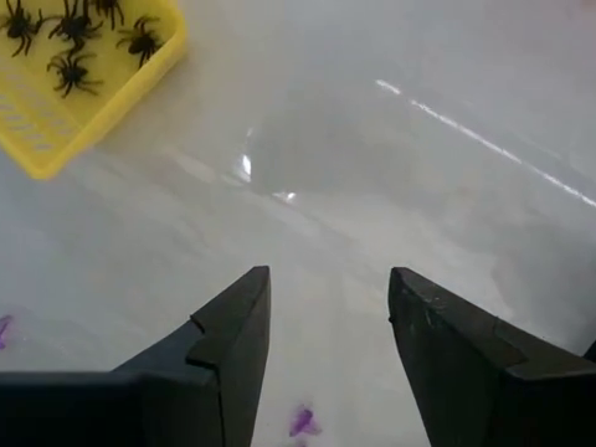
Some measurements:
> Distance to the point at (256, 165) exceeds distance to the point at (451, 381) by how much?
approx. 17.9cm
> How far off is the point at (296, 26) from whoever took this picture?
approx. 23.3cm
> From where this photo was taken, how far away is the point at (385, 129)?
approx. 24.5cm
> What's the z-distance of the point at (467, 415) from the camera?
approx. 7.0cm
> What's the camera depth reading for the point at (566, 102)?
approx. 23.5cm
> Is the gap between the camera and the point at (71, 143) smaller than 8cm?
no
